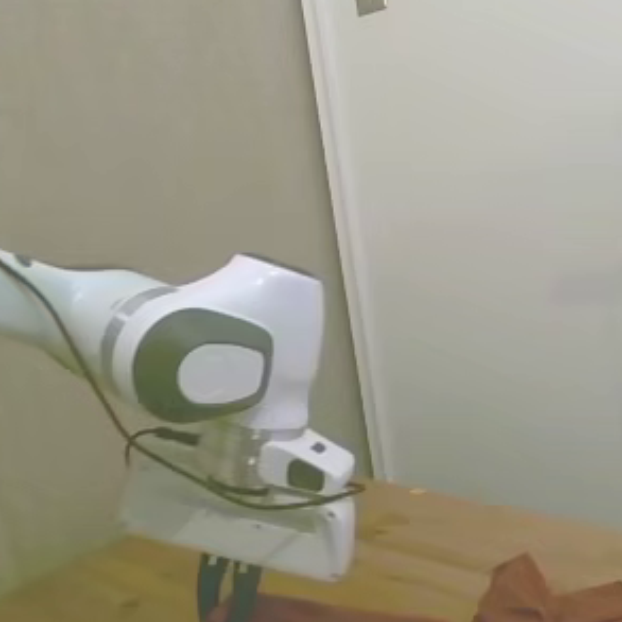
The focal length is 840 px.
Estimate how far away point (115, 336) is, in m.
0.592
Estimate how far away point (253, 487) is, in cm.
68.4
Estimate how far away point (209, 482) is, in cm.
69.9
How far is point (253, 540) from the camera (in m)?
0.701
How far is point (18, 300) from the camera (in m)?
0.608
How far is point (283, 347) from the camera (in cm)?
65.0
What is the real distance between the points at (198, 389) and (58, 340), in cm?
13.5
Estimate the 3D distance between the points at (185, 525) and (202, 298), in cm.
21.3
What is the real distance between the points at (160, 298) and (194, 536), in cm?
22.0
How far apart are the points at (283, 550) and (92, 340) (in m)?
0.230
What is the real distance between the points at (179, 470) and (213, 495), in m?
0.035
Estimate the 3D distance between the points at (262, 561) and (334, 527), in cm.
7.4
